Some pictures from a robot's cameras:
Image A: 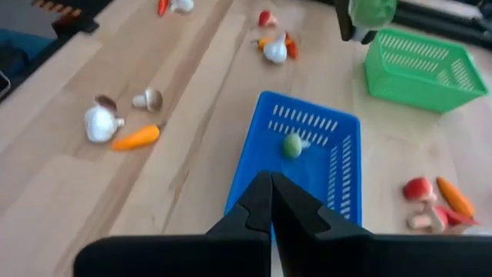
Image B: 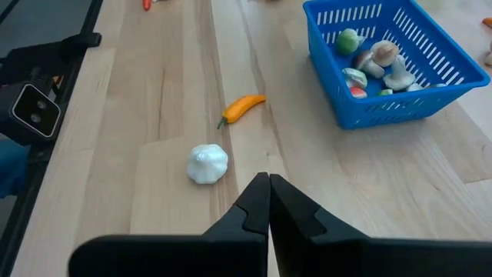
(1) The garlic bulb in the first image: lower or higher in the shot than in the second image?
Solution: higher
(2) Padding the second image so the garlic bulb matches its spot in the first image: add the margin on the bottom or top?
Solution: bottom
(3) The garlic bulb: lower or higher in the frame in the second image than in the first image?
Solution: lower
